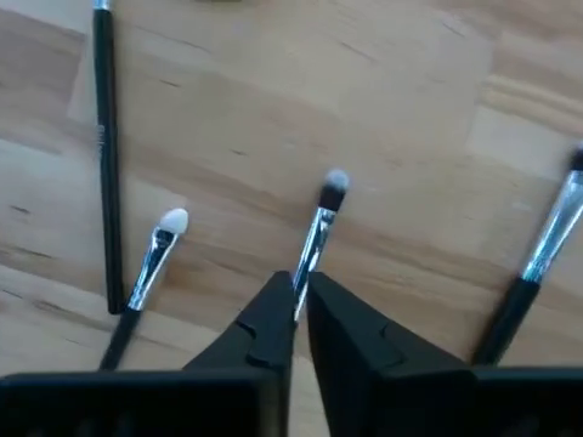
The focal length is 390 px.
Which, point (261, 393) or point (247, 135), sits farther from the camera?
point (247, 135)

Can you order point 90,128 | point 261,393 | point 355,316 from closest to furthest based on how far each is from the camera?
1. point 261,393
2. point 355,316
3. point 90,128

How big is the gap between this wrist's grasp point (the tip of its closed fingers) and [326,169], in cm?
4.7

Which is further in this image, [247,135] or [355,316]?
[247,135]

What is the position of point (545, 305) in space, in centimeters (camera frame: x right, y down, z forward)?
(9.2, 3.2, 14.8)

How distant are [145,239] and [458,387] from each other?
119mm

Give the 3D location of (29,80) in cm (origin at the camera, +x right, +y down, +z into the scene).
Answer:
(-9.1, -4.8, 13.1)

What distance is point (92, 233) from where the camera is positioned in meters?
0.136

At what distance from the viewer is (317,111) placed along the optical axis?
138mm

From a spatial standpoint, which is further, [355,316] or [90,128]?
[90,128]

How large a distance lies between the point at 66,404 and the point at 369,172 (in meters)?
0.121

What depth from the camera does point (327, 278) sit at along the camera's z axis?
0.330ft

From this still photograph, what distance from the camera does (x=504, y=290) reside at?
0.146 meters

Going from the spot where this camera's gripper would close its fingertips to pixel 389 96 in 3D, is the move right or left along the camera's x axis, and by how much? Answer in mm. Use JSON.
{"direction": "right", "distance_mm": 30}

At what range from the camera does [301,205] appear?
0.140 m

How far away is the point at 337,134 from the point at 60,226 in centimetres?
10.3

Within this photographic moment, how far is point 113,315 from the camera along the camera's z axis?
0.452 feet

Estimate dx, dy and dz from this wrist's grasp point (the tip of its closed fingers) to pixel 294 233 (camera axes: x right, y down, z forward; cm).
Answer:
(-0.3, -1.3, 3.0)

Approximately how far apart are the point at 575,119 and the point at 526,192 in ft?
0.100

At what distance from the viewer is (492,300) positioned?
146mm

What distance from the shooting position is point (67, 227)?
0.135 meters

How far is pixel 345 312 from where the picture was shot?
3.14 inches

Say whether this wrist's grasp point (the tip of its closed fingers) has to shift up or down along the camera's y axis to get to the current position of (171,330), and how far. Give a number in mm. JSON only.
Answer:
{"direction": "down", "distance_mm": 22}

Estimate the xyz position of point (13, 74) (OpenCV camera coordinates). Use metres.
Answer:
(-0.097, -0.050, 0.130)

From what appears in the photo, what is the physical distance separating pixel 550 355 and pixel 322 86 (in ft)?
0.421

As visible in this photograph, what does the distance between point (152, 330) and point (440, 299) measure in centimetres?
10.5

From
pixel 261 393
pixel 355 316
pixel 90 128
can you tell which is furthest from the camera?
pixel 90 128
